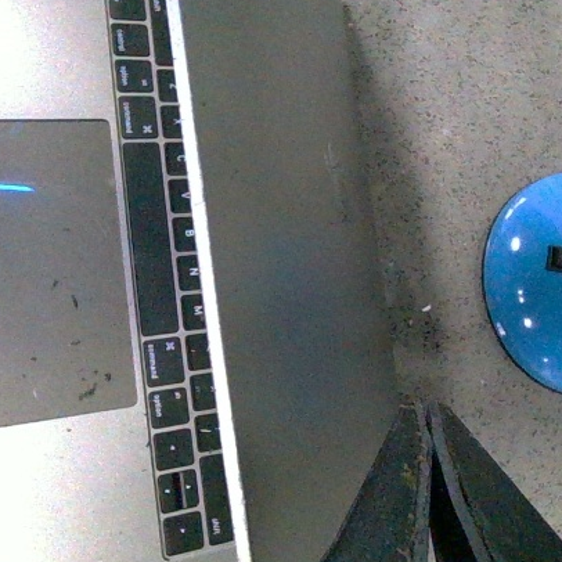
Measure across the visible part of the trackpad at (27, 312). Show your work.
Real span ≈ 13.3 cm
Edges: (26, 123), (29, 421)
Span in the image = √((29 - 26)² + (421 - 123)²) = 298 px
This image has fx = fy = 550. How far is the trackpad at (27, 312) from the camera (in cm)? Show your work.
Depth = focal length × real span / span in the image = 550 × 13.3 / 298 = 24.5 cm
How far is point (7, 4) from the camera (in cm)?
25.2
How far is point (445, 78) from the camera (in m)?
0.332
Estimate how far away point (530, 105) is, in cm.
35.1
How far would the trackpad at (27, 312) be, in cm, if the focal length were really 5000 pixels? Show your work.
Depth = focal length × real span / span in the image = 5000 × 13.3 / 298 = 223.2 cm
